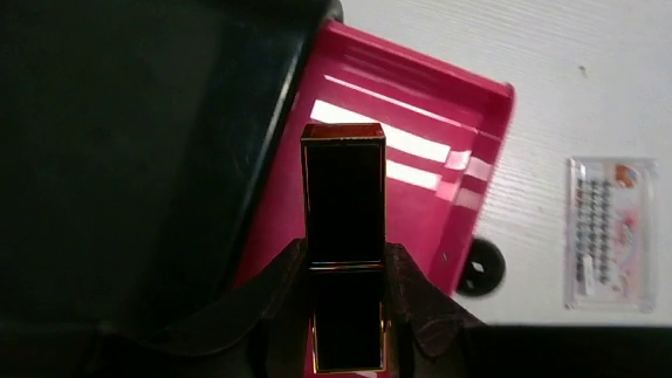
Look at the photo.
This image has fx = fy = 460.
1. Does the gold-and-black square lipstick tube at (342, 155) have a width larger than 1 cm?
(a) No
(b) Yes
(b) Yes
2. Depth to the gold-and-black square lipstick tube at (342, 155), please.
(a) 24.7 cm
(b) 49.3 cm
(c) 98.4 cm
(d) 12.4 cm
(d) 12.4 cm
